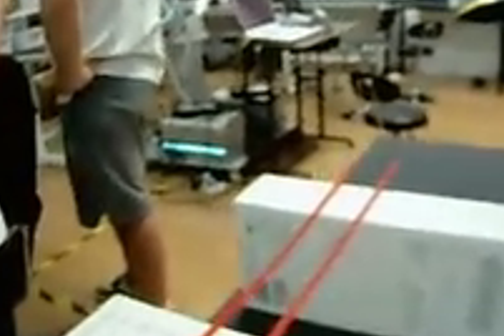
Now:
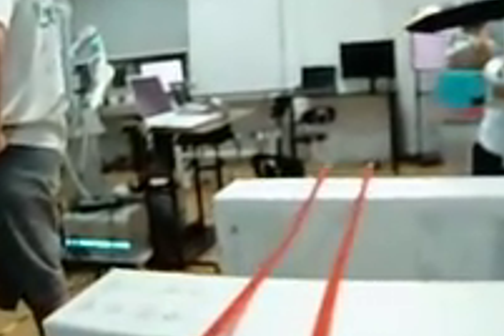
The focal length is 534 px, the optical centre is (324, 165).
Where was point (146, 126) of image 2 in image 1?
[247, 38]
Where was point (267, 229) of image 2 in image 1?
[275, 234]
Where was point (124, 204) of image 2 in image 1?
[222, 111]
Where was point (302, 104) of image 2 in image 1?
[412, 16]
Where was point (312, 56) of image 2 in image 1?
out of view
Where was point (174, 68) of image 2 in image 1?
out of view
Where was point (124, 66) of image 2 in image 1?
out of view
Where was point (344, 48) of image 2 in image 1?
out of view
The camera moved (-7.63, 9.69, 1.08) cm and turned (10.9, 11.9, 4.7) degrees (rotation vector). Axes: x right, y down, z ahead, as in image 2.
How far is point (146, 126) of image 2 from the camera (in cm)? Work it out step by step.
Same point in image 1: (247, 38)
Lens distortion: too large to triangulate
Estimated depth ≈ 236.2 cm
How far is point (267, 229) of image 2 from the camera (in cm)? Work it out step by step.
Same point in image 1: (275, 234)
Lens distortion: small
With the camera's turn undone = (275, 234) rotated by (-10.9, -11.9, -4.7) degrees = (165, 356)
Parallax in y = 356 − 229 = 127 px
Pixels from centre = 356 − 165 = 191 px
Depth = (focal length × move down − pixels from centre × move ahead) ÷ parallax = (534 × 9.69 − 191 × 1.08) ÷ 127 = (5174.46 − 206.28) ÷ 127 = 4968.18 ÷ 127 = 39.1 cm
